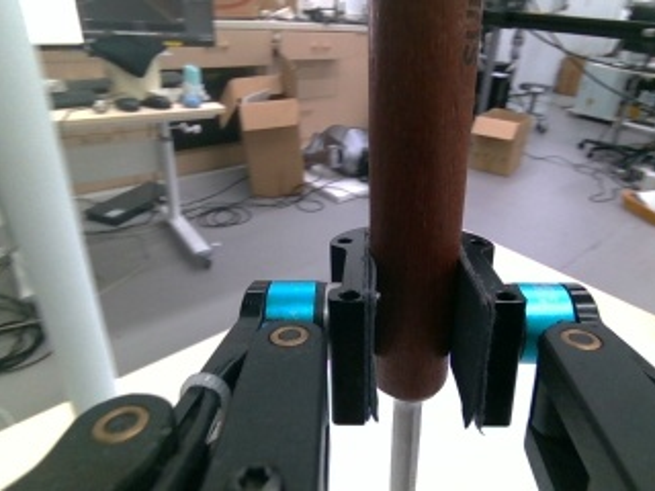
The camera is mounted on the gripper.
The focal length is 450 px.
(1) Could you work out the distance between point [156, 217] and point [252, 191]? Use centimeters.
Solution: 51.5 cm or so.
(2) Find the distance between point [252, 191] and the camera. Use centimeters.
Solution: 246.0 cm or so.
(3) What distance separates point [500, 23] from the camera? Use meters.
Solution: Around 1.178 m.
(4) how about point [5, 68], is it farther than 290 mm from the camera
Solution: nope
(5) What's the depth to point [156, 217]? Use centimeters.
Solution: I'd say 219.3 cm.
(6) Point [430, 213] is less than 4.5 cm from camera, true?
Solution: nope
